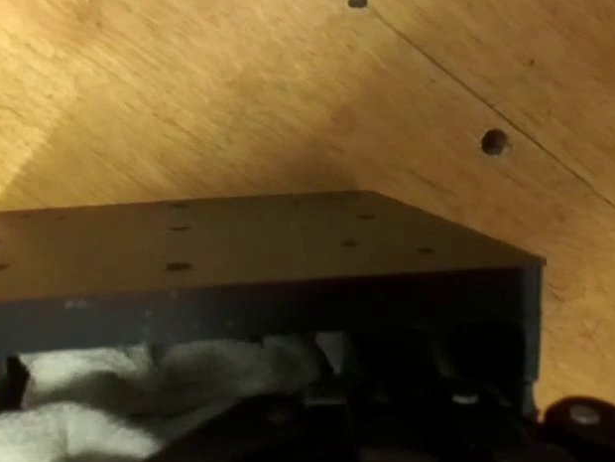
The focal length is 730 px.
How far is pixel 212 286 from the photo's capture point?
12.1 centimetres

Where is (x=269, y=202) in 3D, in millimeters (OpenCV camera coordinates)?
(-13, -9, 237)

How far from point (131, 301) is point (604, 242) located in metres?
0.216

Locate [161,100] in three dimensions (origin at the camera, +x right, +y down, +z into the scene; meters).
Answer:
(-0.050, -0.044, 0.249)

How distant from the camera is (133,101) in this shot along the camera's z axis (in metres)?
0.247

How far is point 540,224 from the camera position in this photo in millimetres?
278

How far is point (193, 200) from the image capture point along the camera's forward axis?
0.252 m

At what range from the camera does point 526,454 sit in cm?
10.5

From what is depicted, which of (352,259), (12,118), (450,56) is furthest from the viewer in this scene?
(450,56)

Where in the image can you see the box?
(266, 245)

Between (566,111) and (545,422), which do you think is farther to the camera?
(566,111)

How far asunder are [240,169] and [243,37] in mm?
45

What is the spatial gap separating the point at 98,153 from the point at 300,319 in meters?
0.148

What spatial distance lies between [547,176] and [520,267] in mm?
155

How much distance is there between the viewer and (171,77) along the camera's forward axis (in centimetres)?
24.8

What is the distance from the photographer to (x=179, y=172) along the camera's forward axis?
9.98 inches

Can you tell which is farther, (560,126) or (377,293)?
(560,126)

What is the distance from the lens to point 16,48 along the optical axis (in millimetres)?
238
